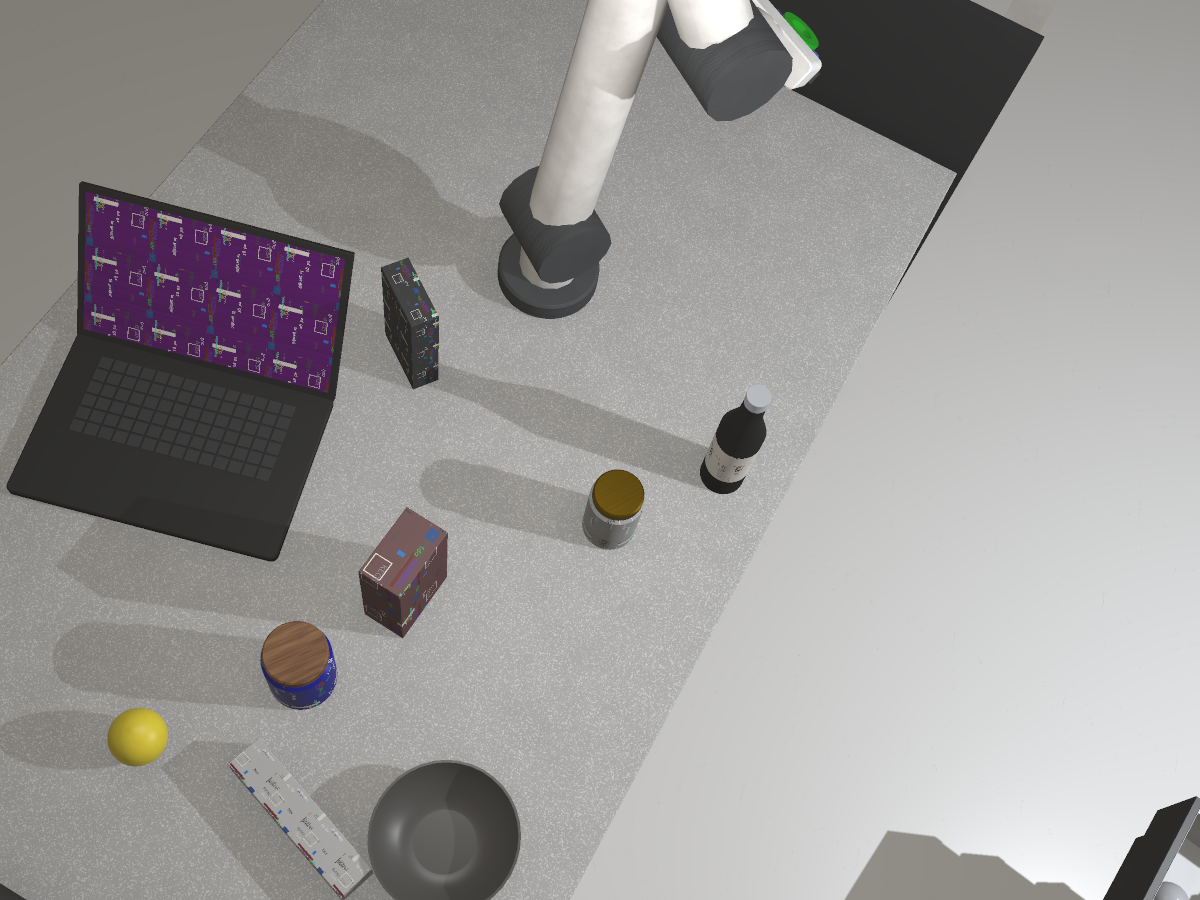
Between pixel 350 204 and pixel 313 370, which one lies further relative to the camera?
pixel 350 204

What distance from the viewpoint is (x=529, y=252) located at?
5.801 feet

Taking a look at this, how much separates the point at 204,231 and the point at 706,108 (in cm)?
65.1

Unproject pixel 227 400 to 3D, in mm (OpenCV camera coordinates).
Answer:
(-487, -65, 1769)

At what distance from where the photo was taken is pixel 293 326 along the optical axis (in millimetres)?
1736

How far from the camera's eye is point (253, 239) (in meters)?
1.680

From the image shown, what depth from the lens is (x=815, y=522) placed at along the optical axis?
8.567 ft

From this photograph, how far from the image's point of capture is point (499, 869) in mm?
1550

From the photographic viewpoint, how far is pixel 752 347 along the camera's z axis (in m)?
1.906

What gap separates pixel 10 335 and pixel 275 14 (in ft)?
3.065

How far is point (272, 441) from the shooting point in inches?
69.01

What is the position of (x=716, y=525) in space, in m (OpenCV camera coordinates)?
(0.154, 0.100, 1.786)

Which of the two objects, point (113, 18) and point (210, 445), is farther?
point (113, 18)

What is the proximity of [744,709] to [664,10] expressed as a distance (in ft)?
4.525

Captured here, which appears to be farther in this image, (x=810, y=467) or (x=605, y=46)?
(x=810, y=467)

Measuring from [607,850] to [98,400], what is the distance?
3.758 feet

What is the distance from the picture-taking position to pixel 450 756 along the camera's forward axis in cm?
162.2
